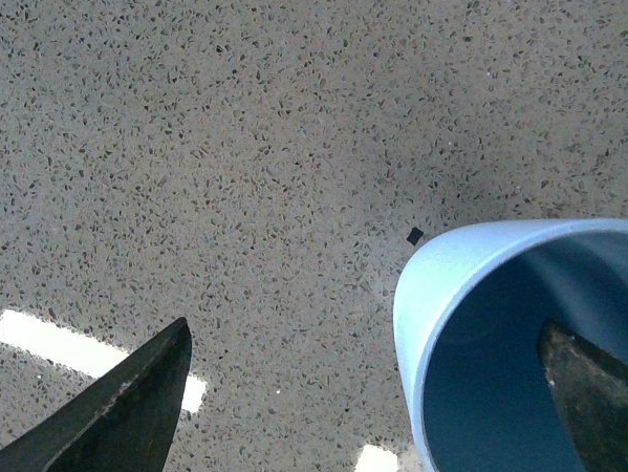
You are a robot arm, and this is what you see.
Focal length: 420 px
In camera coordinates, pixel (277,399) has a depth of 19.9 centimetres.
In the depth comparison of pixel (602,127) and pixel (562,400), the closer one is pixel (562,400).
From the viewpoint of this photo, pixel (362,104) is 19.0 centimetres away.
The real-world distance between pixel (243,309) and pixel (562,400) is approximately 13.9 centimetres.
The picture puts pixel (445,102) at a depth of 18.8 centimetres.
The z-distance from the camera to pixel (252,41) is 19.1 centimetres.
